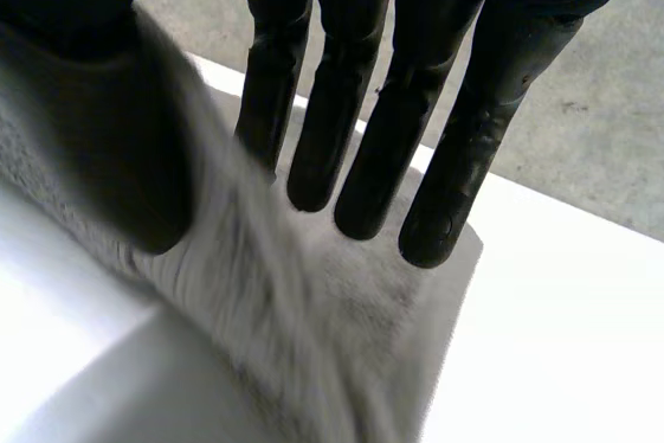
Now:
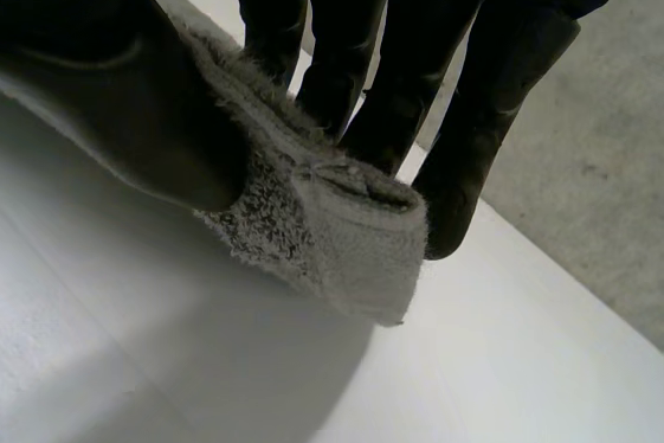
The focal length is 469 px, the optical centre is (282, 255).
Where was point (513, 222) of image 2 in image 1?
[512, 178]
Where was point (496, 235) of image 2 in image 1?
[509, 192]
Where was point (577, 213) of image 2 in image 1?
[570, 151]
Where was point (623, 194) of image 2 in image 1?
[607, 120]
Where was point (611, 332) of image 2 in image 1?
[648, 248]
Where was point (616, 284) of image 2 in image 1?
[628, 205]
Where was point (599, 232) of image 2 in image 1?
[596, 161]
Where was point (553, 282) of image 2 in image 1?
[578, 219]
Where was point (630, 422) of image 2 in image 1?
out of view
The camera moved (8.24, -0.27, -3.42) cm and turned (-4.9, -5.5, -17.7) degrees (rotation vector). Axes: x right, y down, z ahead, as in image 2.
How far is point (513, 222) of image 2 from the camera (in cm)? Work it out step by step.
Match in image 1: (512, 178)
Lens distortion: small
Corrected for the turn = (512, 178) rotated by (4.9, 5.5, 17.7) degrees = (593, 218)
Disparity in x = 593 − 513 = 80 px
Pixels from centre = 593 − 282 = 311 px
Depth = (focal length × move right − pixels from centre × move ahead) / disparity = (469 × 8.24 − 311 × (-3.42)) / 80 = (3864.56 − (-1063.62)) / 80 = 4928.18 / 80 = 61.6 cm
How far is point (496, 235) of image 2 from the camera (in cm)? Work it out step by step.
Match in image 1: (509, 192)
Lens distortion: small
Corrected for the turn = (509, 192) rotated by (4.9, 5.5, 17.7) degrees = (585, 231)
Disparity in x = 585 − 496 = 89 px
Pixels from centre = 585 − 282 = 303 px
Depth = (focal length × move right − pixels from centre × move ahead) / disparity = (469 × 8.24 − 303 × (-3.42)) / 89 = (3864.56 − (-1036.26)) / 89 = 4900.82 / 89 = 55.1 cm
